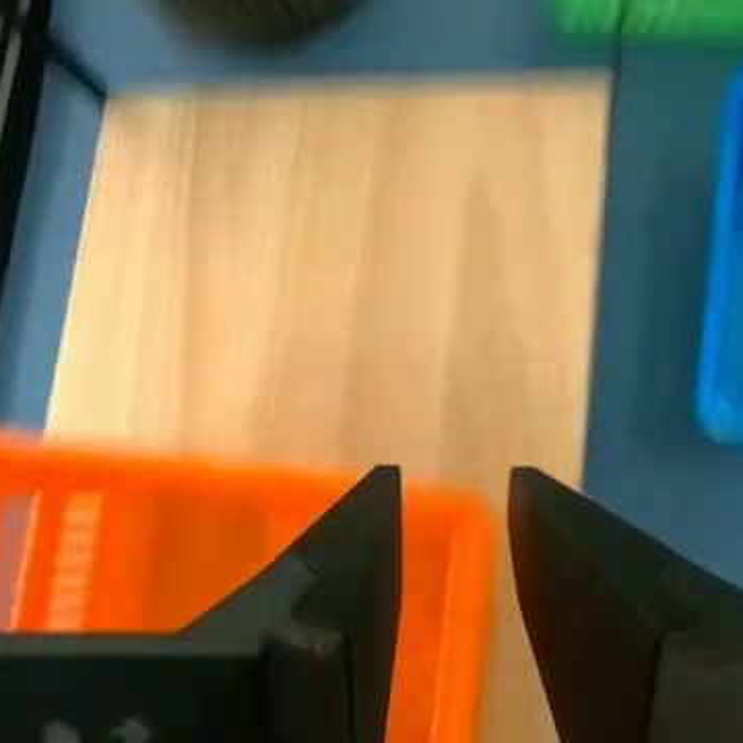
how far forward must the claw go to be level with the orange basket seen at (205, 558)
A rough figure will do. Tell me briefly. About 10 cm along the axis.
